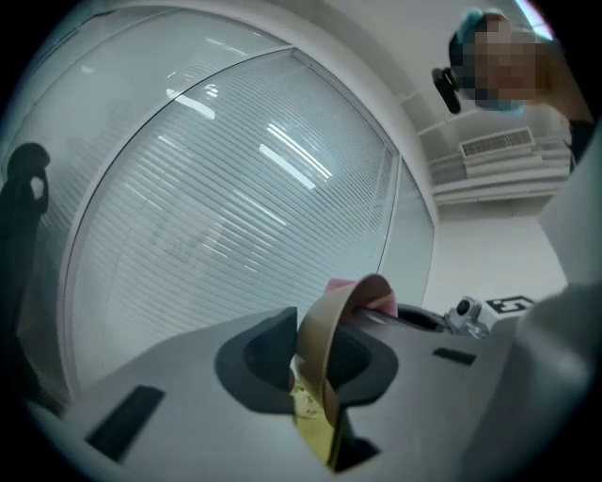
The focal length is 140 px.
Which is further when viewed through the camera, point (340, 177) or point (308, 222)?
point (340, 177)

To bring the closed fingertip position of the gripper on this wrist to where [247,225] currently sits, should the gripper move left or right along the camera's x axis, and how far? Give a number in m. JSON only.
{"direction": "left", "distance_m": 0.158}

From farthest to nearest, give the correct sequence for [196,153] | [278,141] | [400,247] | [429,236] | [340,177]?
[429,236] → [400,247] → [340,177] → [278,141] → [196,153]

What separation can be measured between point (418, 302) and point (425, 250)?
0.481 m

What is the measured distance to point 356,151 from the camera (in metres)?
0.634

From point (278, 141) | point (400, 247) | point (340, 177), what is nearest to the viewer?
point (278, 141)

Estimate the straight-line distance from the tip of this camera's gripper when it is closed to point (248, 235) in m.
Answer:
0.320

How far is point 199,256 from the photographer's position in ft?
1.047

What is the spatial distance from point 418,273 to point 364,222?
0.835 meters

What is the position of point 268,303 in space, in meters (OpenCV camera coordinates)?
(-0.101, 0.194, 0.406)

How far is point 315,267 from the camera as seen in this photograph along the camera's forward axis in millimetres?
490

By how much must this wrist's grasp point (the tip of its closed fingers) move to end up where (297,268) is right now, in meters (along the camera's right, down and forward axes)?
(-0.021, 0.040, 0.346)

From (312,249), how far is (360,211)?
1.034 feet

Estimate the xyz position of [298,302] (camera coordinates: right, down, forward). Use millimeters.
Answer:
(-10, 211, 456)

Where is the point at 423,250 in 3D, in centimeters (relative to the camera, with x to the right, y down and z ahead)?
(109.7, 9.6, 104.3)

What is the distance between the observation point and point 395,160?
85.9 cm

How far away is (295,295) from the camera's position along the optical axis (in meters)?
0.451

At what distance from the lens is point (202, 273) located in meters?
0.322

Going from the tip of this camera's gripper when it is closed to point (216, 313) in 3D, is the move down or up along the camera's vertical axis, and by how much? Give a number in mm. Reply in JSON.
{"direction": "down", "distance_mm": 152}

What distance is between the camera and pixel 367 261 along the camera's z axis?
0.629 metres

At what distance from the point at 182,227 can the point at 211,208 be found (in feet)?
0.287

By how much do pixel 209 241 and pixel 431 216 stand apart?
1855 millimetres

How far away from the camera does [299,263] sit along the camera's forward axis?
45.9cm

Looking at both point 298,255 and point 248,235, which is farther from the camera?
point 298,255

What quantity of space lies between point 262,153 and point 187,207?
0.888 ft

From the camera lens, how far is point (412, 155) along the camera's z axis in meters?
1.016

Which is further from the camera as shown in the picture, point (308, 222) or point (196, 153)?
point (308, 222)
